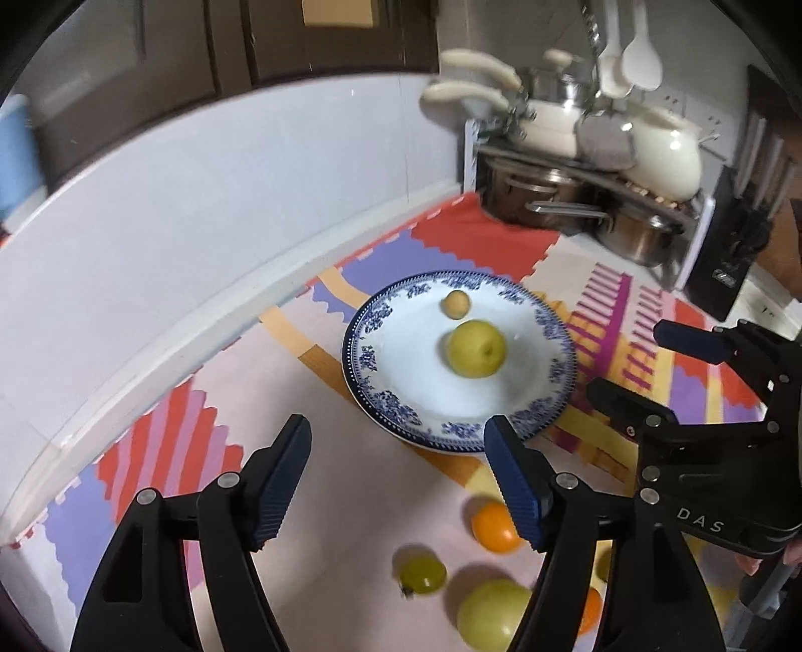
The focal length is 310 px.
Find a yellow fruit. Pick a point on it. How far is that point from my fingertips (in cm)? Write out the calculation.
Where the fingertips would meet: pixel (396, 420), depth ≈ 13.1 cm
Yellow fruit: pixel (477, 345), depth ≈ 23.3 cm
Ahead = object depth − fingertip depth = 23.3 − 13.1 = 10.2 cm
Right of the fingertips ≈ 6.2 cm
Down from the fingertips ≈ -3.1 cm
Straight-line distance = √(ahead² + right² + down²) = √(10.2² + 6.2² + (-3.1)²) = 12.3 cm
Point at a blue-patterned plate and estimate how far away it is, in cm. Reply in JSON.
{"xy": [399, 376], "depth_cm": 26.7}
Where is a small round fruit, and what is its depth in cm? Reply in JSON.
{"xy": [491, 523], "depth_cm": 15.6}
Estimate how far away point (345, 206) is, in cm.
36.1
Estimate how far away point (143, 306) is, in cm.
22.2
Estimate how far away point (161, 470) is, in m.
0.207
